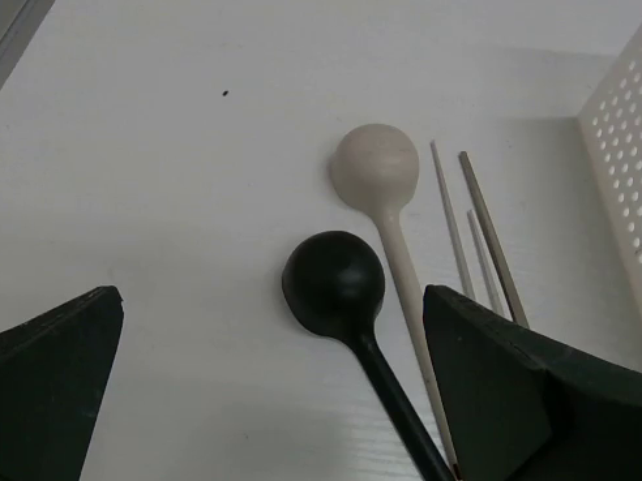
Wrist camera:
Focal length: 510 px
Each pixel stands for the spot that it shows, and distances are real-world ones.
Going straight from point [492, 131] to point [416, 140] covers 2 in.
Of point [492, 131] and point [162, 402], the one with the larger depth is point [492, 131].
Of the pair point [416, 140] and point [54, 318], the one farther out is point [416, 140].
